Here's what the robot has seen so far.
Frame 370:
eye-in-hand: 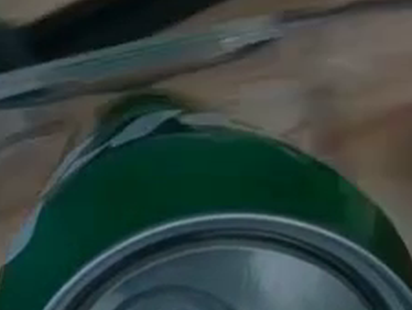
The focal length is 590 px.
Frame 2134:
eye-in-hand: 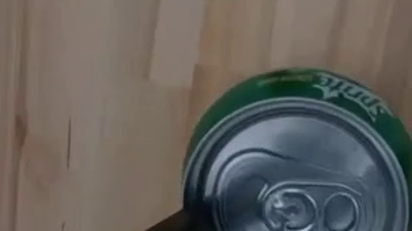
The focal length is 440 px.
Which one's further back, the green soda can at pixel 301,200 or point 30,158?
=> point 30,158
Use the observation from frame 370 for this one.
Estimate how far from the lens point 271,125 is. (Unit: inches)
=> 9.3
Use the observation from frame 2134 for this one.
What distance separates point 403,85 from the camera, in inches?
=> 8.1
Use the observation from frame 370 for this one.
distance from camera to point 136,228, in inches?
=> 2.8
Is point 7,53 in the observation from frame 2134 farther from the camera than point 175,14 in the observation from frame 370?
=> Yep
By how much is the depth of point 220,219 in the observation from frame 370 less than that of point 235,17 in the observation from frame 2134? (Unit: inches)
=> 6.0
